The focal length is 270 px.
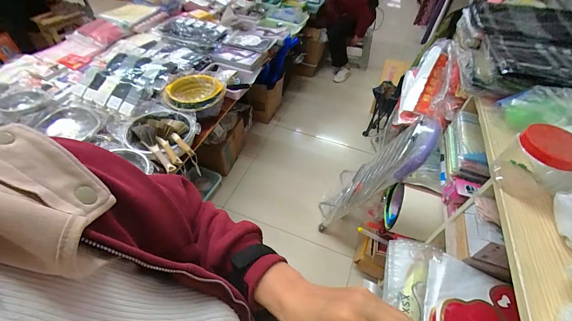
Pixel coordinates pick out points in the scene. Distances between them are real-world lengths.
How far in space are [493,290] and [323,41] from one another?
242.1 centimetres

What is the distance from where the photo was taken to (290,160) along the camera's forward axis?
186.7 cm

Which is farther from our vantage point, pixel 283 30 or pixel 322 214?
pixel 283 30

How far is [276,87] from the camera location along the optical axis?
6.632ft

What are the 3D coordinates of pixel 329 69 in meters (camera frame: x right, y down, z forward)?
(0.433, -0.907, 2.686)

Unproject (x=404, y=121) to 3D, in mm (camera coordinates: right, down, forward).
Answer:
(523, -174, 1191)

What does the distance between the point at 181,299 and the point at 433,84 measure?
1.248 meters

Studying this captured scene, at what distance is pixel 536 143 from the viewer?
0.501 m

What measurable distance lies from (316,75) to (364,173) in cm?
173.2

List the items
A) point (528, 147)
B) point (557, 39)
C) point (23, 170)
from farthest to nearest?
point (557, 39) → point (528, 147) → point (23, 170)

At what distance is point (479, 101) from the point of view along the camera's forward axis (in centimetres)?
77.3

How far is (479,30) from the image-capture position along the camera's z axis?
2.871 feet

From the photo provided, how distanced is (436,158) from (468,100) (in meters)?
0.255

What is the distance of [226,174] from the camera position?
1.863m

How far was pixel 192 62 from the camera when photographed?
65.97 inches

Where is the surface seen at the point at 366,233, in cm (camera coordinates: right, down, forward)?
(36.5, 32.9, 121.7)

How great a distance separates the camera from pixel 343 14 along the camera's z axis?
2379 mm

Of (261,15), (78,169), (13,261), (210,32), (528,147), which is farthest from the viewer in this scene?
(261,15)

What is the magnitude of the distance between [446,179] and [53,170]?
0.951 metres

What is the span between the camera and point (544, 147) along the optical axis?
493mm

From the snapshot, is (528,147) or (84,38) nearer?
(528,147)

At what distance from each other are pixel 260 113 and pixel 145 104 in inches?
36.73

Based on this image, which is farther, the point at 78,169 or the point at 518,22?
the point at 518,22
